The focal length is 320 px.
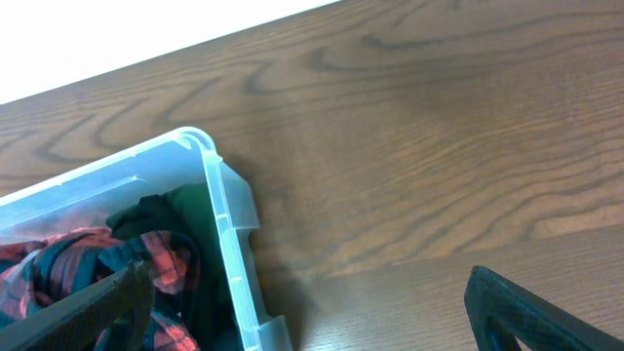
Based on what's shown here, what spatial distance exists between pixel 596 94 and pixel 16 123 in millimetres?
798

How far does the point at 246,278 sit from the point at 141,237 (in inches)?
3.67

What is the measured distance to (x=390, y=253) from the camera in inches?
13.86

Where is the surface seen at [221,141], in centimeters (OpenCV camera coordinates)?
(-11.6, -4.3, 42.2)

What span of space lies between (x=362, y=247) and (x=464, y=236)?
111 millimetres

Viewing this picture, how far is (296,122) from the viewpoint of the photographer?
407 mm

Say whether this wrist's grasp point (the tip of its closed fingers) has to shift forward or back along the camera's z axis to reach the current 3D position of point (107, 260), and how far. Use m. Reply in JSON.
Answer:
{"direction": "forward", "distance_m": 0.149}

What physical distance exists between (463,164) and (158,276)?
32.7cm

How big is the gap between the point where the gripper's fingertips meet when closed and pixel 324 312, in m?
0.28

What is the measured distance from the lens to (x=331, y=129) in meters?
0.40

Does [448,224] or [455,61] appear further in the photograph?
[455,61]

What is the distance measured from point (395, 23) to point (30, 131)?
1.865 ft

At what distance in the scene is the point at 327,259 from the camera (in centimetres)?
36.4

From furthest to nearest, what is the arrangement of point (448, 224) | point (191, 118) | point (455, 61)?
point (191, 118)
point (455, 61)
point (448, 224)

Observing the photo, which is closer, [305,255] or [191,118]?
[305,255]

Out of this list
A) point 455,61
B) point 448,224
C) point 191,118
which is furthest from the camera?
point 191,118

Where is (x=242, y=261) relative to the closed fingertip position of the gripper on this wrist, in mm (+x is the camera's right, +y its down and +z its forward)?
(-56, 39, 171)

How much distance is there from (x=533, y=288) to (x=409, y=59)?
29.0 cm

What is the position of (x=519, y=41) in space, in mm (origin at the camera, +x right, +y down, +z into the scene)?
(251, -159, 374)

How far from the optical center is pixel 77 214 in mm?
370

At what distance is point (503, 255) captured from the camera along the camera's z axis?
0.33 metres

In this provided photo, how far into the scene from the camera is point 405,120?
1.250 ft

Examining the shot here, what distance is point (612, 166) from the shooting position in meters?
0.33

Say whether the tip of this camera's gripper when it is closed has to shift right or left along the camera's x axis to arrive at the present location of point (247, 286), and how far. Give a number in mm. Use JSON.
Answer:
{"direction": "left", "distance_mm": 51}

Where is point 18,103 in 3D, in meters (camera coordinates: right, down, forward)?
(-0.470, -0.114, 0.506)

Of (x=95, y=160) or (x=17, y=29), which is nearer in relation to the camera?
(x=17, y=29)

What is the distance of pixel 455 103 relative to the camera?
0.37 m
